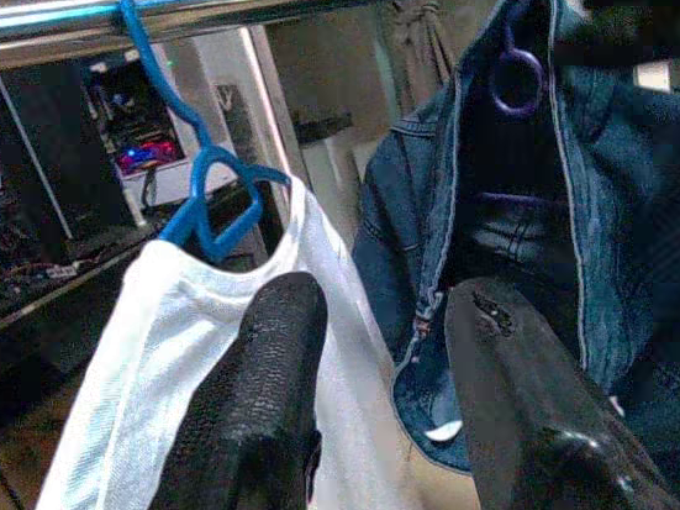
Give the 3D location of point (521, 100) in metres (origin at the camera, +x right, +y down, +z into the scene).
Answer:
(0.124, -0.105, 0.340)

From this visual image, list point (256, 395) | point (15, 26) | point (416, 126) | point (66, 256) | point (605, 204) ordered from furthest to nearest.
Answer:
point (66, 256), point (416, 126), point (605, 204), point (15, 26), point (256, 395)

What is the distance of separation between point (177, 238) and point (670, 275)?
0.893 feet

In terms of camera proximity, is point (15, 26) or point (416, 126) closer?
point (15, 26)

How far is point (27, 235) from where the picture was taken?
88.9cm

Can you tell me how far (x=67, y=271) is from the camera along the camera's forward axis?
2.927 ft

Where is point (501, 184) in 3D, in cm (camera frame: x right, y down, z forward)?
(12.2, -5.3, 37.8)

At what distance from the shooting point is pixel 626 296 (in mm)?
305

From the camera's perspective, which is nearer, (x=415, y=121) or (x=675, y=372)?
(x=675, y=372)

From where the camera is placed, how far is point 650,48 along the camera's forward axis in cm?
23.0

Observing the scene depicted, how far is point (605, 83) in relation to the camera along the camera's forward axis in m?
0.284

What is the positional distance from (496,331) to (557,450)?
2.1 centimetres

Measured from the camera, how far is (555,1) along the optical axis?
288 mm

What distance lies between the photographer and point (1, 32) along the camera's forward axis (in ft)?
0.588

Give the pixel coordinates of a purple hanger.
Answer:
(516,75)

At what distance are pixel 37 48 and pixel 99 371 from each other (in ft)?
0.414

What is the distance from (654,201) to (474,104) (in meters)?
0.135

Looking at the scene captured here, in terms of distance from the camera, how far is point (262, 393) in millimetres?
64
